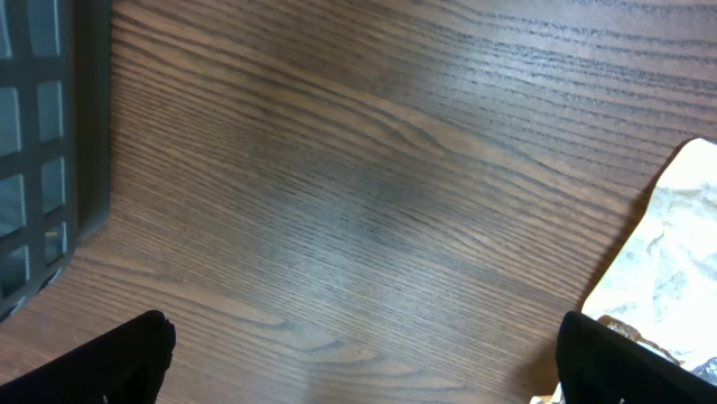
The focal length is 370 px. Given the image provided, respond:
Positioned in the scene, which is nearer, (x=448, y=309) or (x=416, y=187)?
(x=416, y=187)

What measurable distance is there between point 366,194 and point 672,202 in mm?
153

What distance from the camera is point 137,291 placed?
0.253m

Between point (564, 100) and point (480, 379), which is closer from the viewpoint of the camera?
point (564, 100)

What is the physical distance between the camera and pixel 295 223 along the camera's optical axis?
0.216m

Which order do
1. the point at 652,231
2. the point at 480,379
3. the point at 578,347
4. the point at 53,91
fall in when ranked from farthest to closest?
1. the point at 480,379
2. the point at 652,231
3. the point at 53,91
4. the point at 578,347

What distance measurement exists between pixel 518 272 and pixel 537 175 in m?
0.057

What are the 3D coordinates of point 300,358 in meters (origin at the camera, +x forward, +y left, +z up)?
(0.252, 0.041, -0.107)

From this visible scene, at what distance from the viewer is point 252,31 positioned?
0.595 ft

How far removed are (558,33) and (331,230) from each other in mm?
151

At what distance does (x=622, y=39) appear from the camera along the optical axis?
0.528ft

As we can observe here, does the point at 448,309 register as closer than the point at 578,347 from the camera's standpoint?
No

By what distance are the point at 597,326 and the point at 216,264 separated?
21.2 cm

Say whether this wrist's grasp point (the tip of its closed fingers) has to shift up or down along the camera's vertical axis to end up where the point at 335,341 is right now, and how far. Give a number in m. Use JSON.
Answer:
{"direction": "down", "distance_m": 0.058}

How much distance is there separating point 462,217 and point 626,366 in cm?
13.5

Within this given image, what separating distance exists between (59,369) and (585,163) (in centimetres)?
21.0

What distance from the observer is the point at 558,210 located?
7.55 inches

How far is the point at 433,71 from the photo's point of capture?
0.580 ft

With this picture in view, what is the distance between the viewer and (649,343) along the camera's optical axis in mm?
200

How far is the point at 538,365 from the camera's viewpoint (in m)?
0.225

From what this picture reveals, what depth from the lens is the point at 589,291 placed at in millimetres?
204

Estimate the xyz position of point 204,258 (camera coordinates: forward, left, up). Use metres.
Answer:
(0.234, 0.100, -0.036)

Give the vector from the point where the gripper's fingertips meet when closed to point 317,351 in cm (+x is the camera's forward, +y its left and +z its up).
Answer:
(15.3, 2.8, -6.7)

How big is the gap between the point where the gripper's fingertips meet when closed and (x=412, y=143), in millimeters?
119

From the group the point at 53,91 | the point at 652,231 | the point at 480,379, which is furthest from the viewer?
the point at 480,379

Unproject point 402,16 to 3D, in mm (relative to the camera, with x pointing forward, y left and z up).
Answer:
(170, -20, 88)

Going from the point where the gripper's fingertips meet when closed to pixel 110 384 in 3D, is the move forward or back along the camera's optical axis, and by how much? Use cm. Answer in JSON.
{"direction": "back", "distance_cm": 2.3}
